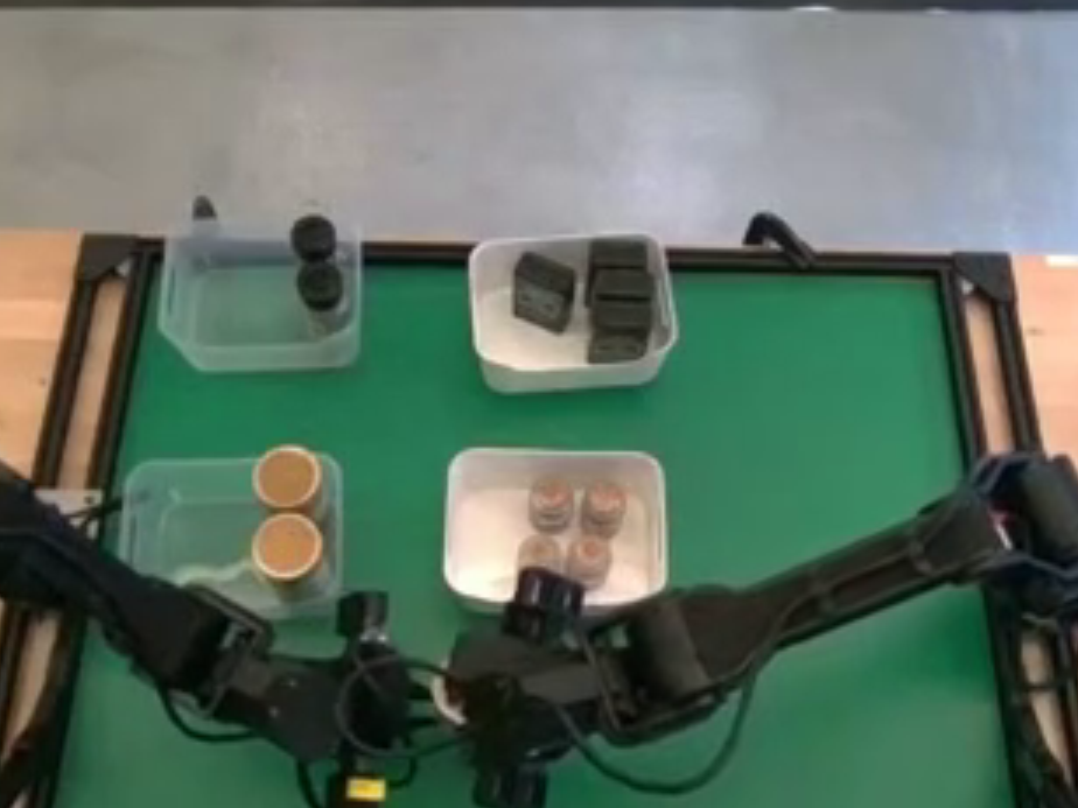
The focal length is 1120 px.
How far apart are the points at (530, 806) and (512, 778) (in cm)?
2.5
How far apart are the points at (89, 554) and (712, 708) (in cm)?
41.7
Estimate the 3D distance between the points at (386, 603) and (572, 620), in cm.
16.8
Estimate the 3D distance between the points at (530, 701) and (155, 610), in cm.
28.8
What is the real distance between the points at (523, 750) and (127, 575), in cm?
30.0
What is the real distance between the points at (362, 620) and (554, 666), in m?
0.257
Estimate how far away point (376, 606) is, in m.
0.920
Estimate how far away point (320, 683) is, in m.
0.785
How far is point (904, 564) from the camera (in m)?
0.662
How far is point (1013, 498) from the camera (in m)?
0.706
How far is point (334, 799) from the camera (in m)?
0.884
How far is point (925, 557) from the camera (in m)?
0.659
